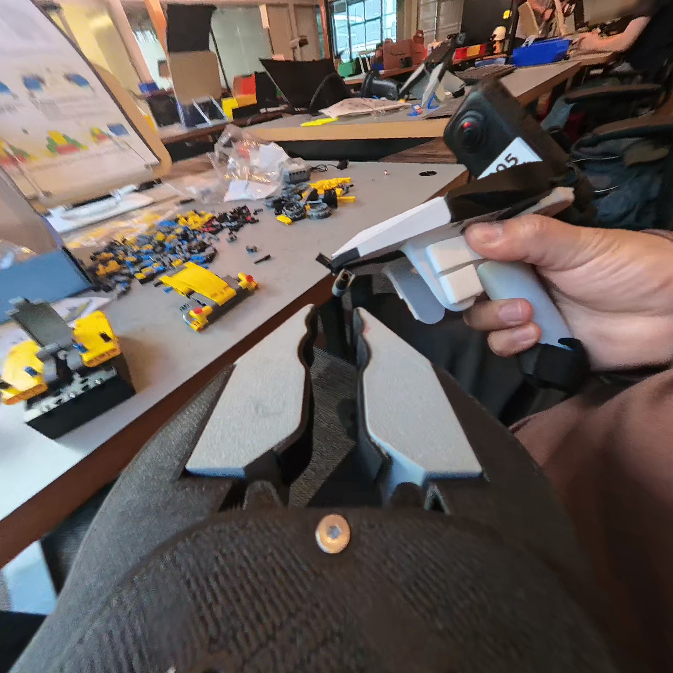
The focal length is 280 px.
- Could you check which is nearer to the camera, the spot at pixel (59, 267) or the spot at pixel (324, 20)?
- The spot at pixel (59, 267).
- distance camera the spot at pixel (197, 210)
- About 582 millimeters.
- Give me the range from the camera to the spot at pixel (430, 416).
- About 77 millimeters.
